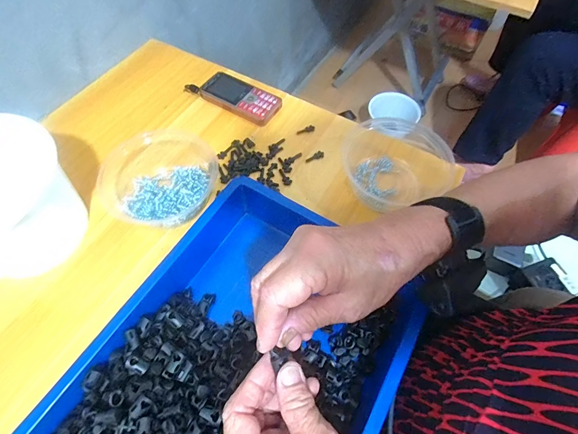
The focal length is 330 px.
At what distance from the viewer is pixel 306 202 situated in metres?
0.44

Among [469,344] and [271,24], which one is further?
[271,24]

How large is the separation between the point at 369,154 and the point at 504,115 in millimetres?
645

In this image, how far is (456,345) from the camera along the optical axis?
0.34 m

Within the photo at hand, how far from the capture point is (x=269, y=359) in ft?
0.80

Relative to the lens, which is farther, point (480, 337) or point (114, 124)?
point (114, 124)

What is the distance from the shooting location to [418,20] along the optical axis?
4.515 feet

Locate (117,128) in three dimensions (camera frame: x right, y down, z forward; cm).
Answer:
(-27.6, -14.3, 52.6)

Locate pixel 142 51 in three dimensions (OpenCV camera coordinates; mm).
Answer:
(-261, -295, 580)

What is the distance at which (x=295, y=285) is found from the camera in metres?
0.21

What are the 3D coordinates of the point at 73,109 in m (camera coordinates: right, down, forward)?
(-0.349, -0.173, 0.528)

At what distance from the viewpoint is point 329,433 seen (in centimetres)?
20.7

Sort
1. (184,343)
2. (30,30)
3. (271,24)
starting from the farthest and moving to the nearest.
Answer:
1. (271,24)
2. (30,30)
3. (184,343)

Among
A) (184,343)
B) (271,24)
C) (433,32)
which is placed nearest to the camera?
(184,343)

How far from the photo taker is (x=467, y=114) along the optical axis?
4.128 feet

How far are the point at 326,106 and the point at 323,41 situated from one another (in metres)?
0.25

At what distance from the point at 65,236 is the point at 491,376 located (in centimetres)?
46.4

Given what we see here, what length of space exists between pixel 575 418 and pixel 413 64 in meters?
1.17

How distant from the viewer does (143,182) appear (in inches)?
17.13

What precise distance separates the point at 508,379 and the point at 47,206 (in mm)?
479

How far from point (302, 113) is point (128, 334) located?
39.0cm

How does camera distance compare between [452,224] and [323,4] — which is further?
[323,4]

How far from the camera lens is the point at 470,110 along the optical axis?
4.154ft
